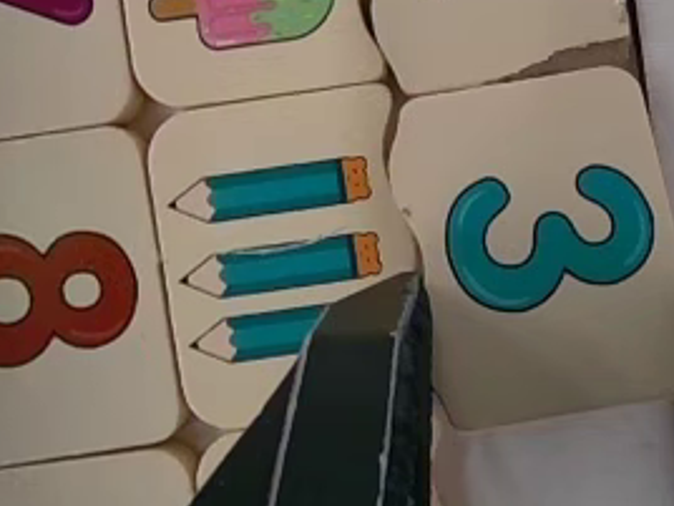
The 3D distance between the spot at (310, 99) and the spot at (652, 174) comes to 37 mm.
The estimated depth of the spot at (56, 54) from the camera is 110 mm.
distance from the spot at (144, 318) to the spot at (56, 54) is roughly 30 mm
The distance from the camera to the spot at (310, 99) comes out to 107 mm.
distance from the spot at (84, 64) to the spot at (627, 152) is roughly 59 mm
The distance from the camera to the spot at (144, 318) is 111 mm.
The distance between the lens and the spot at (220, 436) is 111 mm.
